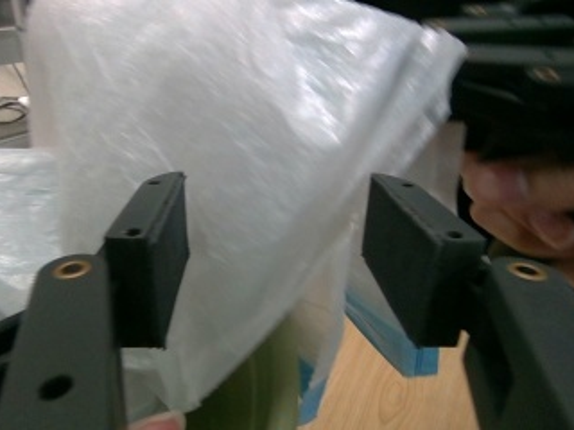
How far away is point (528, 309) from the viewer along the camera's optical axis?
65 millimetres

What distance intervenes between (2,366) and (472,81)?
14.3cm

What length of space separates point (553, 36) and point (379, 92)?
0.212 feet

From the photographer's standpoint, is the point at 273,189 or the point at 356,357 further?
the point at 356,357

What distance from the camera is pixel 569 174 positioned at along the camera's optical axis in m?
0.133

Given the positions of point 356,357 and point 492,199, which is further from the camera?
point 356,357

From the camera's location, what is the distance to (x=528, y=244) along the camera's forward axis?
0.551 ft

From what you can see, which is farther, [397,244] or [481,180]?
[481,180]

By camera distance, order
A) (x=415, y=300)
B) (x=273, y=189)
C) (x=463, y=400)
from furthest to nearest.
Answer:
1. (x=463, y=400)
2. (x=273, y=189)
3. (x=415, y=300)

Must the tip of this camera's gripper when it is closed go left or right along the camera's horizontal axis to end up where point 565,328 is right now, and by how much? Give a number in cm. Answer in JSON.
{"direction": "right", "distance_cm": 4.6}

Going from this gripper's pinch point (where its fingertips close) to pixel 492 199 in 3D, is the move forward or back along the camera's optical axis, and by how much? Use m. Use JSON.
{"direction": "forward", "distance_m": 0.039}

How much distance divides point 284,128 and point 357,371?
31.6cm

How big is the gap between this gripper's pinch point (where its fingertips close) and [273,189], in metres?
0.003

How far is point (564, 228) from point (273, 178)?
0.114 metres

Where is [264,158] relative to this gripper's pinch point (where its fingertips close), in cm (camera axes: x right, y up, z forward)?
(-0.2, 1.1, -0.1)

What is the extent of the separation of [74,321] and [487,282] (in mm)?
71

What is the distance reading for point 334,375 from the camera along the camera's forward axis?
35.8 cm

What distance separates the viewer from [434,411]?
34.9cm

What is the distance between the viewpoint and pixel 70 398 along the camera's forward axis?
4.5 centimetres

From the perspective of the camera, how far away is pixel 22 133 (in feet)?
5.357

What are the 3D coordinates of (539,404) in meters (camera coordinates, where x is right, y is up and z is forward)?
(0.033, -0.025, 0.053)

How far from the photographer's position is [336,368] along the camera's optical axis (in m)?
0.364

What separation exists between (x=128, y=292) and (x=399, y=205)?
6.2cm

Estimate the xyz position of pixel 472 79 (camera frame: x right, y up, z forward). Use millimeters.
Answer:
(59, 43, 128)

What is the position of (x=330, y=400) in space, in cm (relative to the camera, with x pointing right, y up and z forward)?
(3.7, -16.0, 33.8)

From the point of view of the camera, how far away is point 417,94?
0.128m

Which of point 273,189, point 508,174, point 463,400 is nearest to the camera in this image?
point 273,189
